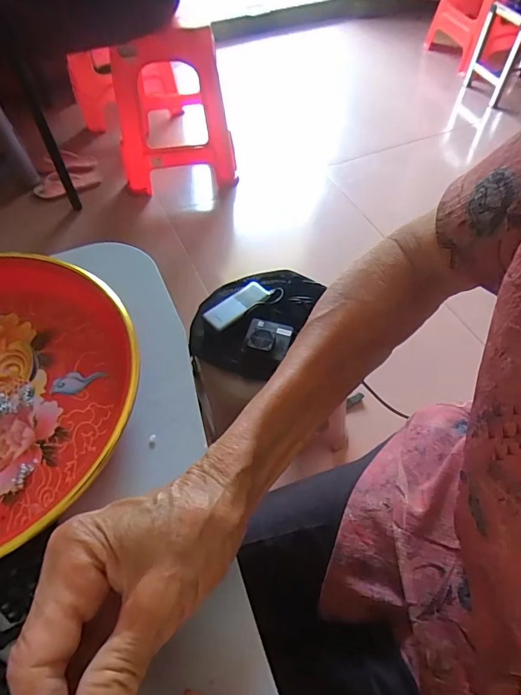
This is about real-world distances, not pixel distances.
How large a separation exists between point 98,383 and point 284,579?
0.24 meters

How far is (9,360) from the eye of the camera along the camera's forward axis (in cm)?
30.7

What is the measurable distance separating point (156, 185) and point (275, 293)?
100.4 centimetres

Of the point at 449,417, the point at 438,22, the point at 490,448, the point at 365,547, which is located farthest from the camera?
the point at 438,22

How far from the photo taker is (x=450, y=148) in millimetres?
1970

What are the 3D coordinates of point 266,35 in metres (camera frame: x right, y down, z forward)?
(0.031, -1.689, 2.368)

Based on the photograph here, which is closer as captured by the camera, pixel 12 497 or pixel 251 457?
pixel 251 457

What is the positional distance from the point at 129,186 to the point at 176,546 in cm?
164.3

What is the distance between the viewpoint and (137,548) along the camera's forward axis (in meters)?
0.18

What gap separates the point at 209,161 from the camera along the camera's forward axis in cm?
156.6

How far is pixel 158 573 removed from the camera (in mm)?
178

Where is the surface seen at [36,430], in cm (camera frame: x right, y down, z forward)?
(-14.3, 5.3, 27.9)

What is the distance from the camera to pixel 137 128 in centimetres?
148.5

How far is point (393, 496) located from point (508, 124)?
2197mm

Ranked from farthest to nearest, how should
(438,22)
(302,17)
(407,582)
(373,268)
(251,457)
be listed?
(302,17), (438,22), (407,582), (373,268), (251,457)

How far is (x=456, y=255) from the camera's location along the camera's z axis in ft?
0.88

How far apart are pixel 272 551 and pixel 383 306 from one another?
24.3cm

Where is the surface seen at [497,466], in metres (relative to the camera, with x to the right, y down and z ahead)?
(0.101, 0.051, 0.186)

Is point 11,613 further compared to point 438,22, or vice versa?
point 438,22

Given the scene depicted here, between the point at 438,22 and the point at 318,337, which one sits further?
the point at 438,22

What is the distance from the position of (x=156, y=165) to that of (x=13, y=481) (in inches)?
59.01

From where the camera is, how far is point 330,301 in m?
0.29

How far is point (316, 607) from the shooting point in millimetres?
382
